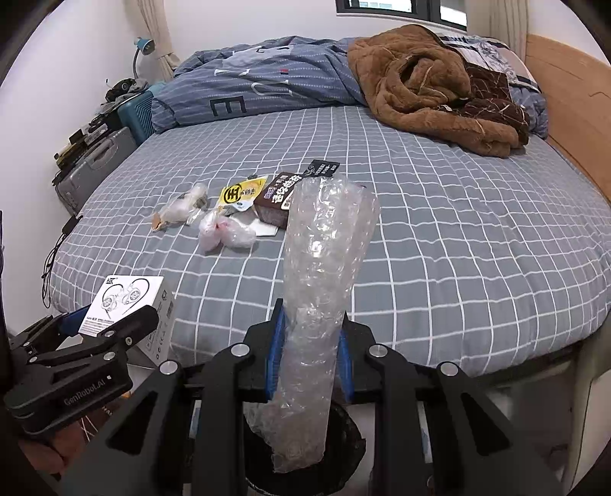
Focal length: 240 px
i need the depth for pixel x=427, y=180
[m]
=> 0.424m
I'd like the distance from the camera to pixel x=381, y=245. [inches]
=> 12.7in
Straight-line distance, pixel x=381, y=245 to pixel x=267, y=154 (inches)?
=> 15.1in
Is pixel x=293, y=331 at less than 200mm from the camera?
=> yep
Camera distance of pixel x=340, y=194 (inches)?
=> 4.4in
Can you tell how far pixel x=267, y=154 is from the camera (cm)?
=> 54.7cm
